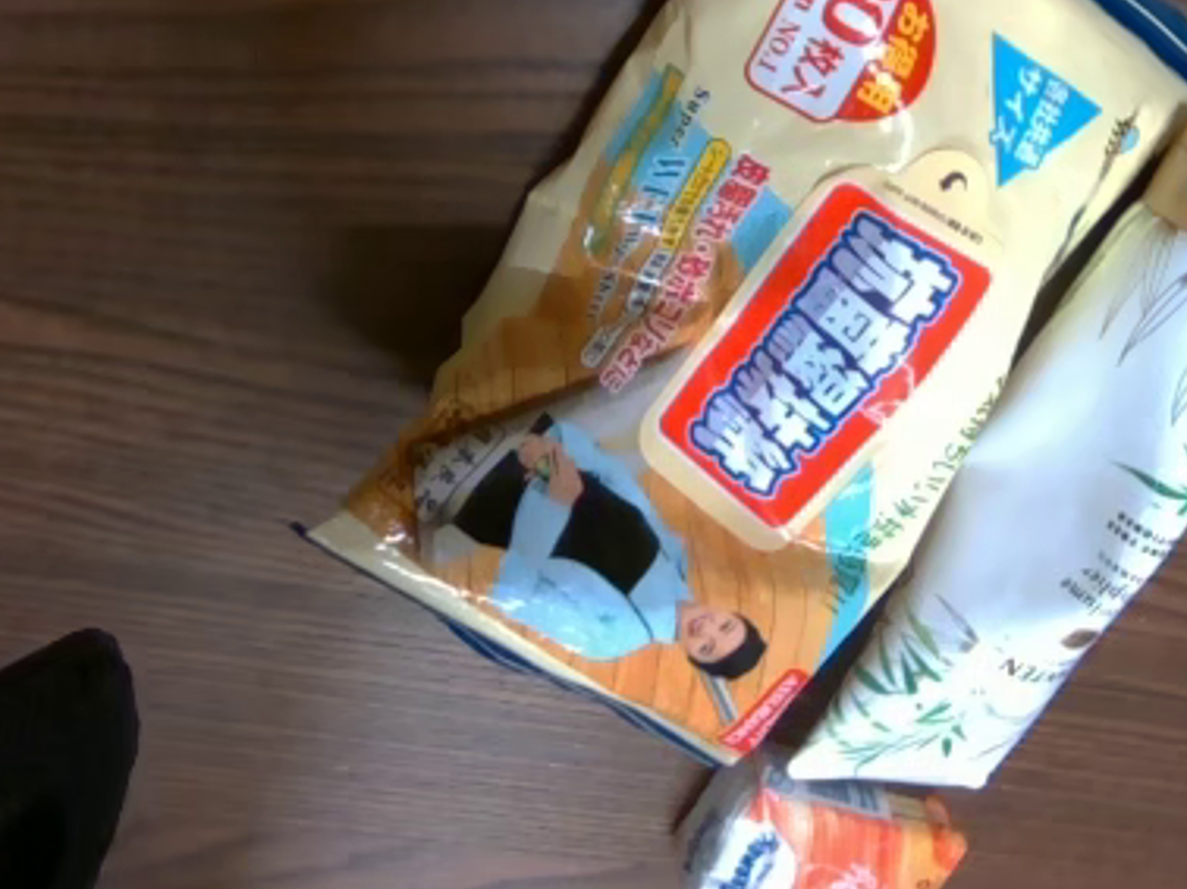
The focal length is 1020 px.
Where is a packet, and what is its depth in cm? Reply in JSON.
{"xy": [905, 89], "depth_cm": 20.5}
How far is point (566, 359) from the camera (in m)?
0.233
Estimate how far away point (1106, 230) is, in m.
0.256
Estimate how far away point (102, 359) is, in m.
0.252
